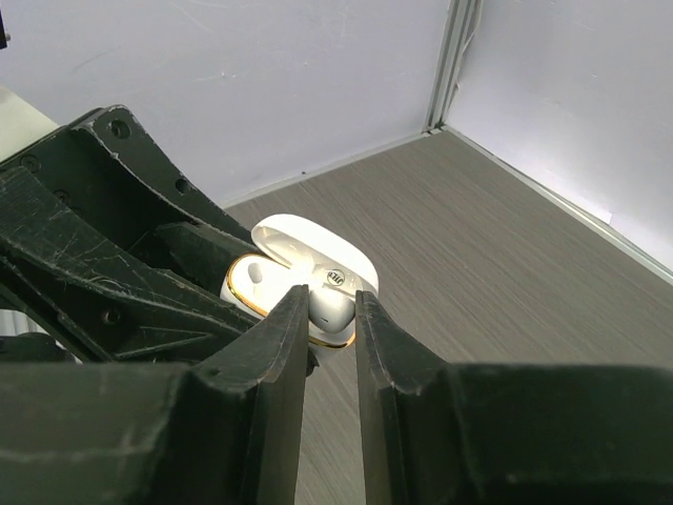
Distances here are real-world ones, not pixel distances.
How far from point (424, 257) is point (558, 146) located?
1.081 ft

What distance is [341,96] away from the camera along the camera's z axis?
0.707 m

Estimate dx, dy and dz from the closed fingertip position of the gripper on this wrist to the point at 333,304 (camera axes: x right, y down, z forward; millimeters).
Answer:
(1, 1, -4)

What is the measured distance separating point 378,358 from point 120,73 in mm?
555

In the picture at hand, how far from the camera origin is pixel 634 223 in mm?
628

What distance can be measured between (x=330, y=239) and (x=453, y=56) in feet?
2.441

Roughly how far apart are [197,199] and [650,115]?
63.6 centimetres

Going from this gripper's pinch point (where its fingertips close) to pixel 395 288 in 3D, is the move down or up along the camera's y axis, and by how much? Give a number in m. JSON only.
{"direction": "down", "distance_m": 0.031}

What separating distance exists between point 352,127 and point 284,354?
73.0 centimetres

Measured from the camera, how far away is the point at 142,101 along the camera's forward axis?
53.7cm

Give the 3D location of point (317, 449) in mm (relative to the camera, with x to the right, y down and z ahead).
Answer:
(-21, 196, 405)

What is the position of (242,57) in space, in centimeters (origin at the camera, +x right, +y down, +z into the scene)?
(-13.3, -27.1, 57.0)

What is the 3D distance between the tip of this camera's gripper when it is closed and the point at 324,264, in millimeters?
15

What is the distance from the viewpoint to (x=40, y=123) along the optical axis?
0.509 ft

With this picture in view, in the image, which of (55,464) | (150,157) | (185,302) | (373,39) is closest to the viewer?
(55,464)

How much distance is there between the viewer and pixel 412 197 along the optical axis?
2.202 feet

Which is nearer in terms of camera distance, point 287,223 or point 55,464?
point 55,464

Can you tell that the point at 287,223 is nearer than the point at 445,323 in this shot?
Yes

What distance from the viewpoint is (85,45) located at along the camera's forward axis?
465 millimetres

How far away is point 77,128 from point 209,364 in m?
0.123

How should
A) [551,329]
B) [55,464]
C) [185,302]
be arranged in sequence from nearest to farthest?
1. [55,464]
2. [185,302]
3. [551,329]

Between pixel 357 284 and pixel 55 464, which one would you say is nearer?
pixel 55 464

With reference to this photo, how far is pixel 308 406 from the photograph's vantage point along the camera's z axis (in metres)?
0.434

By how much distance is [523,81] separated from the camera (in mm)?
700

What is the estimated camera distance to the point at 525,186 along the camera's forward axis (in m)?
0.704

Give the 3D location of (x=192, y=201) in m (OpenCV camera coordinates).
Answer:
(-0.061, -0.021, 0.172)

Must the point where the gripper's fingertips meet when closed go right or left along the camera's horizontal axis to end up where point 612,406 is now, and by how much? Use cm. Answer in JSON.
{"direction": "right", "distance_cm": 2.4}
